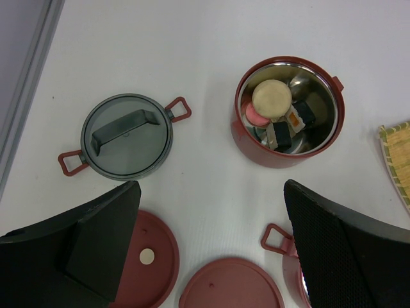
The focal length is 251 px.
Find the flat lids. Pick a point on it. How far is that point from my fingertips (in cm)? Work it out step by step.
Where the fingertips would meet: at (209, 186), depth: about 14.9 cm
Flat lids: at (231, 285), depth: about 34.9 cm
Ahead = object depth - fingertip depth = 34.9 - 14.9 = 20.0 cm
Right of the fingertips: about 3.2 cm
Down from the fingertips: about 16.5 cm
Total distance = sqrt(ahead^2 + right^2 + down^2) = sqrt(20.0^2 + 3.2^2 + 16.5^2) = 26.1 cm
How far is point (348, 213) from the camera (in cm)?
9.3
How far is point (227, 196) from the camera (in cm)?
38.6
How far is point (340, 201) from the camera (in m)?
0.39
